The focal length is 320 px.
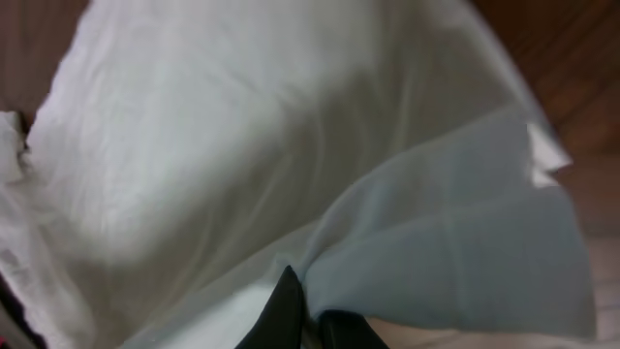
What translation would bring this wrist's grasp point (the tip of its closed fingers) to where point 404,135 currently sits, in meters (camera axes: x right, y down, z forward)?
(0.059, -0.058, 0.096)

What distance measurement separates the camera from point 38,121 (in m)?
0.381

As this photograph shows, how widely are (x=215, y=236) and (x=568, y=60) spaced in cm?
26.9

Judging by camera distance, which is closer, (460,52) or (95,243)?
(460,52)

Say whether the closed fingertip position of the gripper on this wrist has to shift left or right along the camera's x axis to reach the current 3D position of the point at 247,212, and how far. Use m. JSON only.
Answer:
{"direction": "left", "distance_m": 0.048}

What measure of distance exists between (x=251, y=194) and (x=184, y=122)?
8.8 cm

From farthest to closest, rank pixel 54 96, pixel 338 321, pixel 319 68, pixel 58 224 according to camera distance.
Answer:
1. pixel 58 224
2. pixel 54 96
3. pixel 319 68
4. pixel 338 321

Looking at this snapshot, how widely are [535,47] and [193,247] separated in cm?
29.4

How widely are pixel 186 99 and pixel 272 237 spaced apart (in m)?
0.136

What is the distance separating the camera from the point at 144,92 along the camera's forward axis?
0.287 meters

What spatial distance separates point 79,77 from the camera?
1.071 feet

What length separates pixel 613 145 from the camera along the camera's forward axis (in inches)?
5.83

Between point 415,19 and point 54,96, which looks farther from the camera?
point 54,96

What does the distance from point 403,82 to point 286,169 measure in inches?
3.95

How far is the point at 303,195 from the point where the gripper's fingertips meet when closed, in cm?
13.7

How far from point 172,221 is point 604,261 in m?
0.316

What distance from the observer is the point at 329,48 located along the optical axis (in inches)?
7.93

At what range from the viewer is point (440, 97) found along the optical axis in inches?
6.97

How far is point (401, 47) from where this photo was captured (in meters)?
0.182

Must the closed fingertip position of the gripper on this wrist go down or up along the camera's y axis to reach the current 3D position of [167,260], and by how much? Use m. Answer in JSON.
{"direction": "down", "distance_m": 0.054}

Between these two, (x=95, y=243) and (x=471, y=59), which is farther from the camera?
(x=95, y=243)

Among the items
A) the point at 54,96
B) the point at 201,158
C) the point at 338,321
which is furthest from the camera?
the point at 54,96

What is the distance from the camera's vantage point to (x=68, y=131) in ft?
1.166

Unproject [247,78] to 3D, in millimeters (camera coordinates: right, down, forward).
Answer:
(-44, -70, 233)

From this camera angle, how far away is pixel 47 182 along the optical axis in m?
0.398

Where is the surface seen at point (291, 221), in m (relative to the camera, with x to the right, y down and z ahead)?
(-0.012, 0.037, 0.240)

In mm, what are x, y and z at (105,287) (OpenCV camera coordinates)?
(-248, 141, 383)
